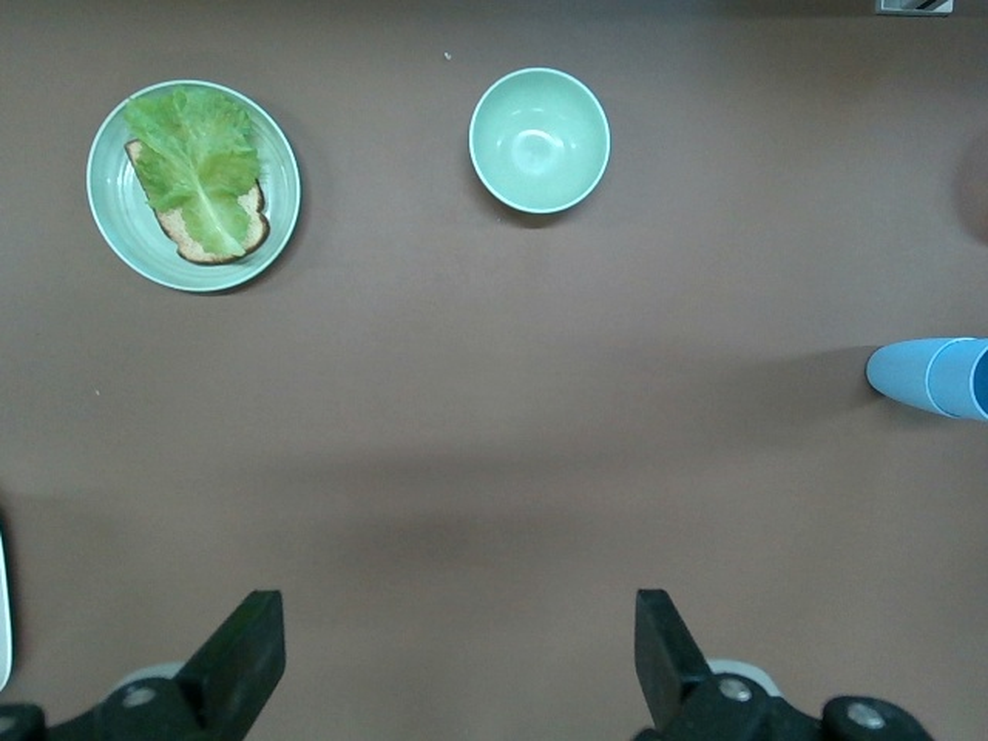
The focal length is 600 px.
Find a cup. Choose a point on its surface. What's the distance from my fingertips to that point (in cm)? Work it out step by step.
Where the fingertips would meet: pixel (461, 603), depth: about 16.4 cm
Cup: pixel (900, 366), depth: about 61.3 cm
Forward = object depth - fingertip depth = 61.3 - 16.4 = 44.9 cm
Right of the fingertips: about 42.6 cm
Down from the fingertips: about -7.3 cm
Total distance = sqrt(forward^2 + right^2 + down^2) = sqrt(44.9^2 + 42.6^2 + (-7.3)^2) = 62.3 cm
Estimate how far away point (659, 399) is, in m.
0.653
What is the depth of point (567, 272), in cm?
63.3
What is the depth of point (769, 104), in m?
0.632
